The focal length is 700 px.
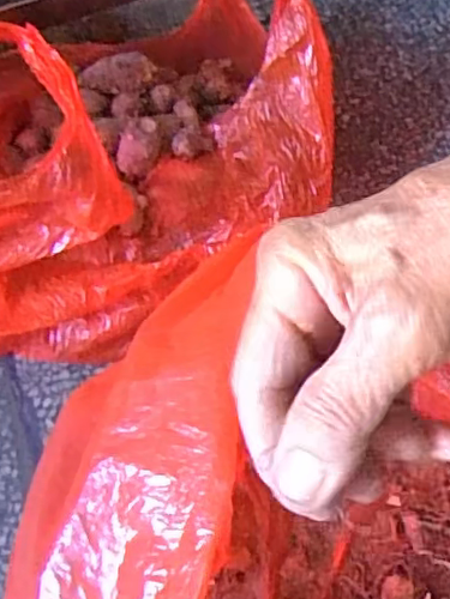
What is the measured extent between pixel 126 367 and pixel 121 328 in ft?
0.358

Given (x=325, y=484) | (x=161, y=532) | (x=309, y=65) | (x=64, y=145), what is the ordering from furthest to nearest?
(x=309, y=65)
(x=64, y=145)
(x=161, y=532)
(x=325, y=484)

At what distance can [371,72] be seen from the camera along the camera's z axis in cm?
47.0

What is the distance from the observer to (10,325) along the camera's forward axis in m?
0.341

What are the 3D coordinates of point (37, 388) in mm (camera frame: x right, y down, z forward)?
(-99, 46, 385)

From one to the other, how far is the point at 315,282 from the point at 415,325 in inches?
1.46

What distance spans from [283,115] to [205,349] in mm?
160

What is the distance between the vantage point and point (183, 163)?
381 millimetres

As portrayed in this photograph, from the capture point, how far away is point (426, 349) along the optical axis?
181mm

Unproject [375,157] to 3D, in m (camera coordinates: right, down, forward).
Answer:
(0.095, -0.091, 0.438)

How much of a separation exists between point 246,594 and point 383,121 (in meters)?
0.293

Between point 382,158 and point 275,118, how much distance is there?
104 millimetres

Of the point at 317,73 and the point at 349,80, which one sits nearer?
the point at 317,73

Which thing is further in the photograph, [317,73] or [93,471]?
[317,73]

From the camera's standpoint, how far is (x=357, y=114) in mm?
453

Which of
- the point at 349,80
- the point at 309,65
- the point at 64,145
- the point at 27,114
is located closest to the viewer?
the point at 64,145

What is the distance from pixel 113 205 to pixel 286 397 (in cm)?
14.7

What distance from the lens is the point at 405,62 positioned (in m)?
0.472

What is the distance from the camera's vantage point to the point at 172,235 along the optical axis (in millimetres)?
376

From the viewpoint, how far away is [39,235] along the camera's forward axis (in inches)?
12.91

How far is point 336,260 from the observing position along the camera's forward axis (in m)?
0.203

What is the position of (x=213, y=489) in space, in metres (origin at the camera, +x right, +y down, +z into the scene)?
(-0.003, 0.059, 0.227)

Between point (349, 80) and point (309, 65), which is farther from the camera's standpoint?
point (349, 80)
